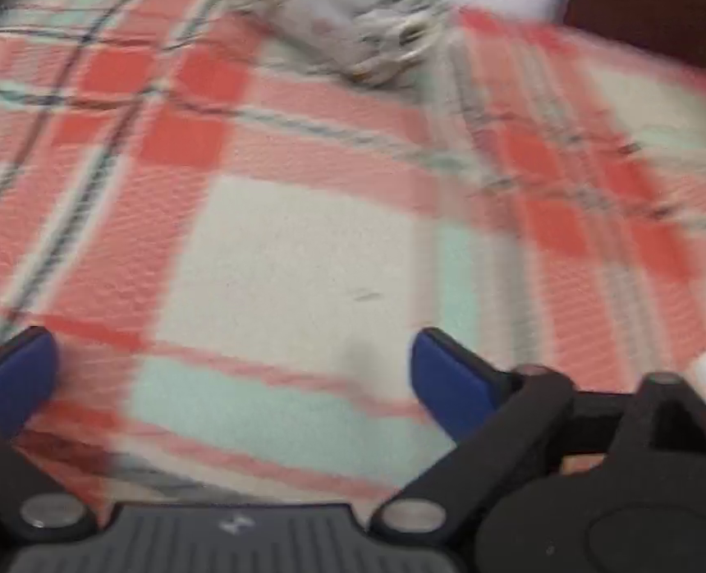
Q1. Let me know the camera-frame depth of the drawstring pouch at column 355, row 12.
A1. Depth: 0.248 m.

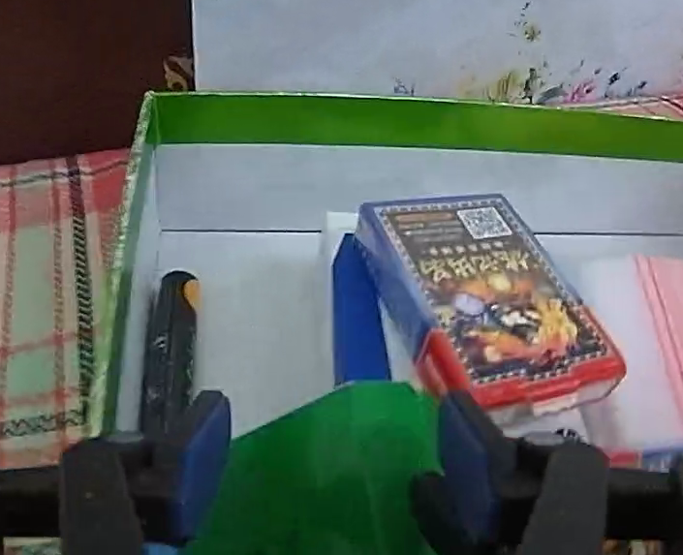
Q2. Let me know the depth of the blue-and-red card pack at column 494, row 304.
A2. Depth: 0.217 m.

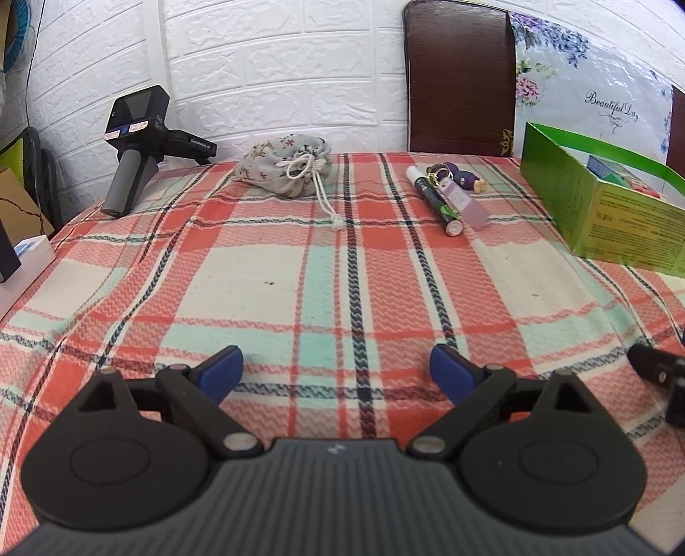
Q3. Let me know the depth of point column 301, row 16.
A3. Depth: 0.341 m.

